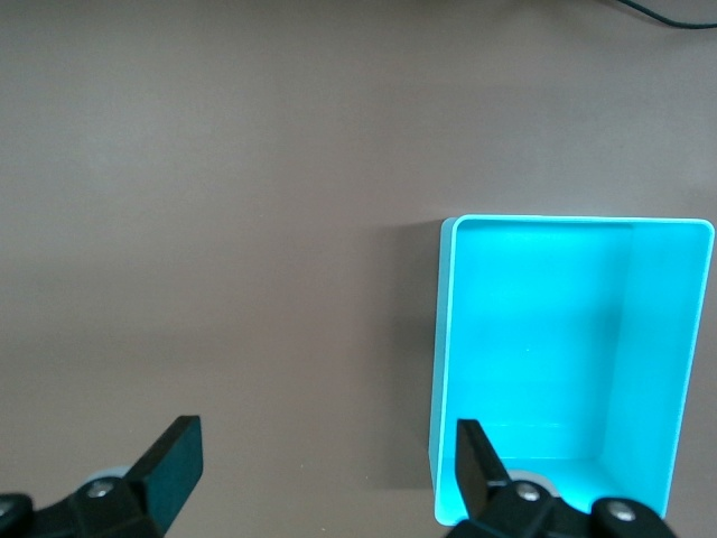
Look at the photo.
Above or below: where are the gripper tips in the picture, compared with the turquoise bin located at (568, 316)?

below

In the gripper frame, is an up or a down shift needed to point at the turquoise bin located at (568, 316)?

down

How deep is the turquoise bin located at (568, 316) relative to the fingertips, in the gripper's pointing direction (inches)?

13.3 inches

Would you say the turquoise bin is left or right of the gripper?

right

